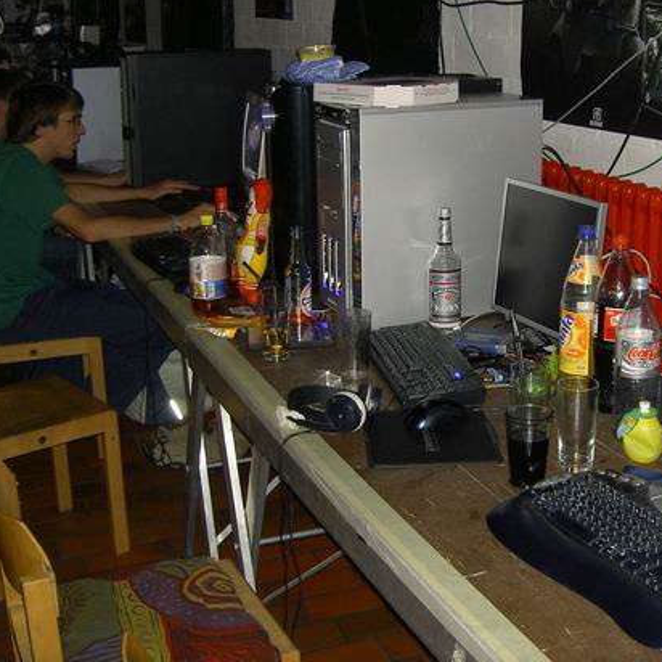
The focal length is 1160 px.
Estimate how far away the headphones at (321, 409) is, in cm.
222.0
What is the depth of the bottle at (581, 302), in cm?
230.1
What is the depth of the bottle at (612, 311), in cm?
222.2
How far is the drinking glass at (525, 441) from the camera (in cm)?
192.7
